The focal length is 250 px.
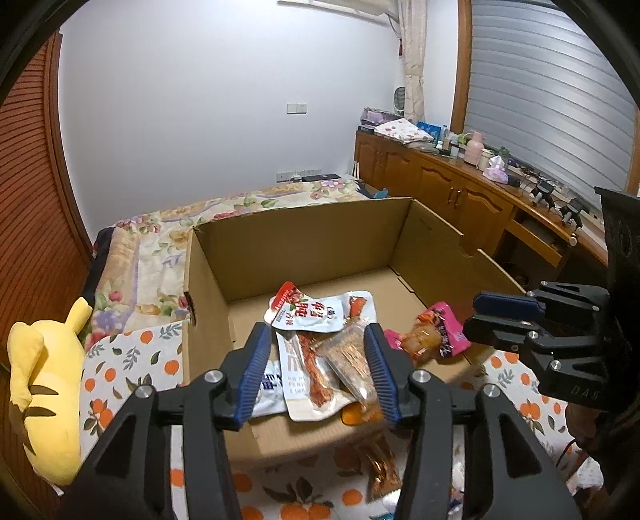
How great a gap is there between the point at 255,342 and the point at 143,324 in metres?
0.63

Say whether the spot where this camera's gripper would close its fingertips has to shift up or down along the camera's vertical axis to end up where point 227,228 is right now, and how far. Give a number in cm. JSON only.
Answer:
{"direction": "up", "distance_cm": 7.7}

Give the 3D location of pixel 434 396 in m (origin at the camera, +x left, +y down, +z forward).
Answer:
(-0.036, 0.041, 0.063)

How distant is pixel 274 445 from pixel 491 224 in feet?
4.64

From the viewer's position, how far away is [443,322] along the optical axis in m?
0.28

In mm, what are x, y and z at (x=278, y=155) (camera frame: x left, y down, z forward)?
(326, -910, 1868)

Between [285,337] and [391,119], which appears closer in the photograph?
[285,337]

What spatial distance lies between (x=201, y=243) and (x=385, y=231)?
9.95 inches

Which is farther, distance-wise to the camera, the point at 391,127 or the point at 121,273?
the point at 391,127

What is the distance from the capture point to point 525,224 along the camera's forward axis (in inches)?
37.31

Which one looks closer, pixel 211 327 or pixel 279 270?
pixel 211 327

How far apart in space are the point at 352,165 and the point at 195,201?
1.46m

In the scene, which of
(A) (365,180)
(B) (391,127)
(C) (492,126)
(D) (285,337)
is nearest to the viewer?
(D) (285,337)

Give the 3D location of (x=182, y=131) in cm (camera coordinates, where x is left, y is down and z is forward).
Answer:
(98.4, -97.1, 139.5)

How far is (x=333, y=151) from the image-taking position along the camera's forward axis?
2.06m

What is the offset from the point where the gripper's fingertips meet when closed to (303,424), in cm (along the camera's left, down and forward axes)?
(1.4, 11.9, 7.2)

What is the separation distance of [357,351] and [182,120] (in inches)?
73.73

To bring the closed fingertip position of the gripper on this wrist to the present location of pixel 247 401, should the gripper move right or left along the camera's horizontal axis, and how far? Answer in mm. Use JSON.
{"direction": "left", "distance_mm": 24}

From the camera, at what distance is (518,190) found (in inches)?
41.78

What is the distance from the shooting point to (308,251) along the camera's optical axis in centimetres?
32.4

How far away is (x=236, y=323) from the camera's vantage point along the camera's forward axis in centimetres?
29.5

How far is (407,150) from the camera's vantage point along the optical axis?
60.62 inches

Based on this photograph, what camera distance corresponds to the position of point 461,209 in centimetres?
127.5

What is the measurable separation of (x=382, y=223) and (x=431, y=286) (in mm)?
114

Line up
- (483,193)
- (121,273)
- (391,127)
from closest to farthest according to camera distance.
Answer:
1. (121,273)
2. (483,193)
3. (391,127)

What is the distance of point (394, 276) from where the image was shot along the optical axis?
1.256 feet

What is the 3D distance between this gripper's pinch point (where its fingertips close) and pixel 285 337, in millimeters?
144
